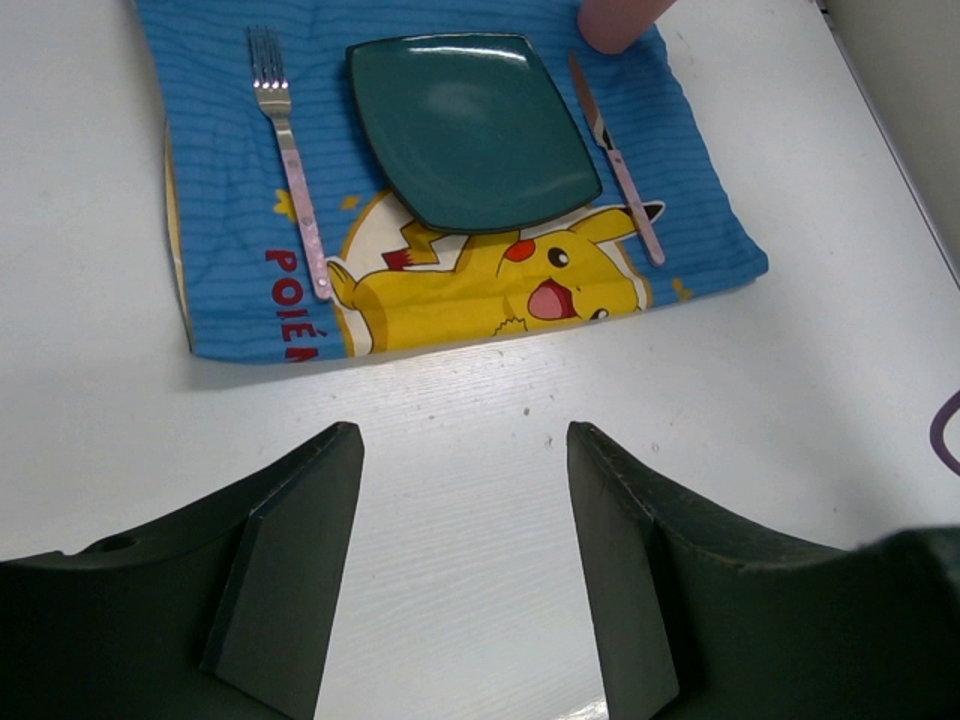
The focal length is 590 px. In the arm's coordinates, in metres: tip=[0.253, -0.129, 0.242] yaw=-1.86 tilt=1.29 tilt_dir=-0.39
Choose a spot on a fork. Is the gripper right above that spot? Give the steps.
Fork: at (272, 89)
Where the gripper would land: (351, 533)
Error right in the image ≈ -0.084 m
Error up in the image ≈ 0.304 m
Image right, in the arm's axes = (cos(yaw), sin(yaw)) = (cos(-1.86), sin(-1.86)) = (-0.285, -0.958)
Image up, in the arm's axes = (-sin(yaw), cos(yaw)) = (0.958, -0.285)
Move = error right × image right + error up × image up = -0.084 × (-0.285, -0.958) + 0.304 × (0.958, -0.285) = (0.315, -0.006) m
New position = tip + move = (0.253, -0.129) + (0.315, -0.006) = (0.568, -0.135) m
Length of the move = √(0.315² + (-0.006)²) = 0.315 m
Lined up (within 0.02 m)? 0.315 ≥ 0.02, so no
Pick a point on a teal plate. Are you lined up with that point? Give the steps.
Teal plate: at (471, 131)
Where the gripper would land: (351, 533)
Error right in the image ≈ 0.066 m
Error up in the image ≈ 0.309 m
Image right, in the arm's axes = (cos(yaw), sin(yaw)) = (cos(-1.86), sin(-1.86)) = (-0.285, -0.958)
Image up, in the arm's axes = (-sin(yaw), cos(yaw)) = (0.958, -0.285)
Move = error right × image right + error up × image up = 0.066 × (-0.285, -0.958) + 0.309 × (0.958, -0.285) = (0.277, -0.151) m
New position = tip + move = (0.253, -0.129) + (0.277, -0.151) = (0.530, -0.280) m
Length of the move = √(0.277² + (-0.151)²) = 0.315 m
Lined up (within 0.02 m)? 0.315 ≥ 0.02, so no
